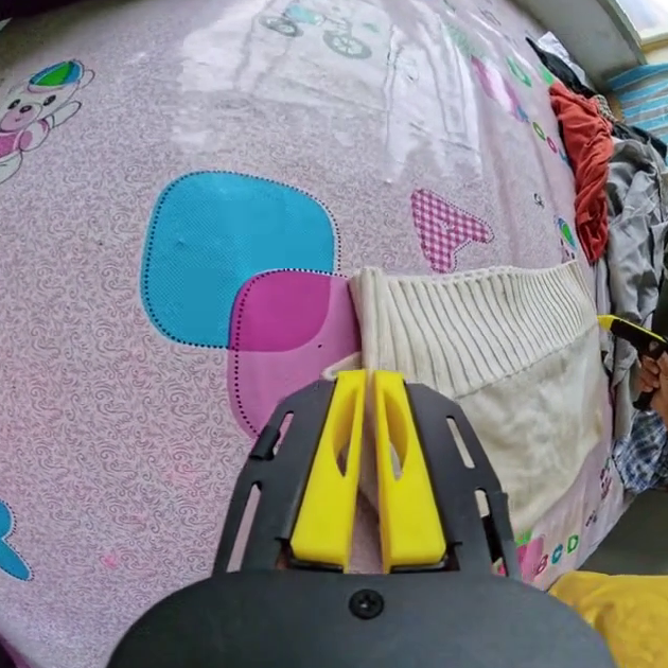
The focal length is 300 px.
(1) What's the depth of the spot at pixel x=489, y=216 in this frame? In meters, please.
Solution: 0.304
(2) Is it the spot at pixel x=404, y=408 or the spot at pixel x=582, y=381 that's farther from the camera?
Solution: spot at pixel x=582, y=381
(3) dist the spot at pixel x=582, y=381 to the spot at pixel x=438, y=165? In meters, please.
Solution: 0.328
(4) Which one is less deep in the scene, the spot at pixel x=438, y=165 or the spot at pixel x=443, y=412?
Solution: spot at pixel x=443, y=412
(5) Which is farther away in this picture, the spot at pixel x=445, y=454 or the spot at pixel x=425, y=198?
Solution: spot at pixel x=425, y=198
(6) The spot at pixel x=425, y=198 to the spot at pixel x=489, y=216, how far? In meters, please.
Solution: 0.097
